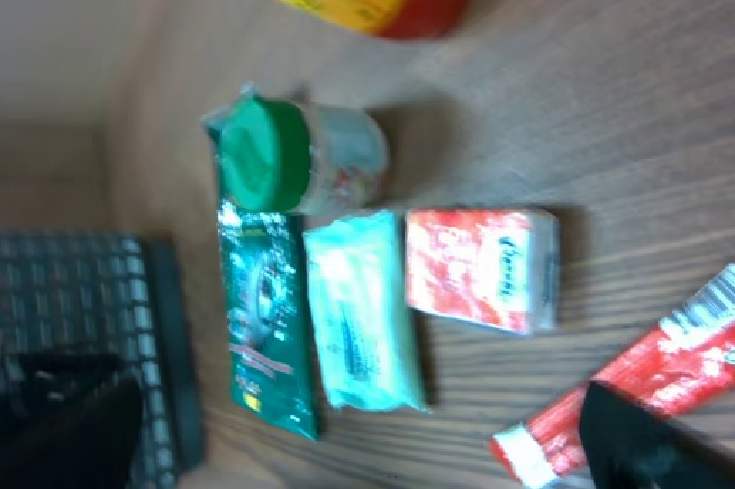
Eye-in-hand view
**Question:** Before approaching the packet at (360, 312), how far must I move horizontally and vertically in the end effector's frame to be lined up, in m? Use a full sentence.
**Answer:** To line the gripper up with the packet at (360, 312) in its own frame, it should move 0.002 m left and 0.097 m down.

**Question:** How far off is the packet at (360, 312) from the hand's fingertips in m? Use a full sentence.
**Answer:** The distance from the fingertips to the packet at (360, 312) is 0.199 m.

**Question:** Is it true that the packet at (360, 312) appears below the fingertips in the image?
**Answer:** No.

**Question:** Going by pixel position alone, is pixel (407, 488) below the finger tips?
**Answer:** Yes.

